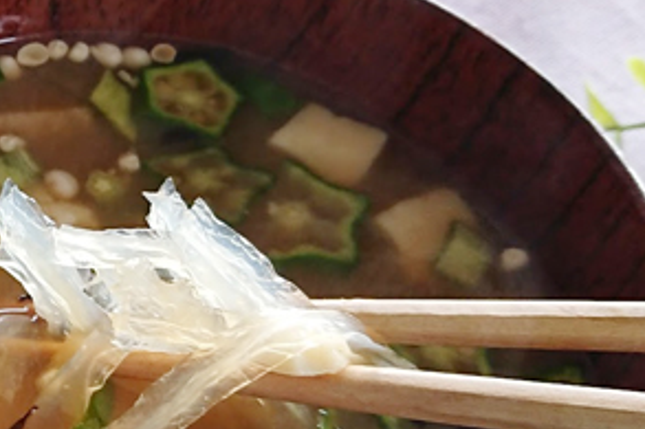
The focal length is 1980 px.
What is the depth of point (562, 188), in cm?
26.6
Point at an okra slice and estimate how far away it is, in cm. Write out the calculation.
Location: (212, 181)
Edge pixels: (152, 159), (256, 194)
Span in pixels = √((256 - 152)² + (194 - 159)²) = 110 px
Physical span ≈ 1.5 cm
Distance = focal length · physical span / span in pixels = 1980 · 1.5 / 110 = 27.0 cm
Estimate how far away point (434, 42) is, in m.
0.271
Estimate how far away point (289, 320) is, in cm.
24.7
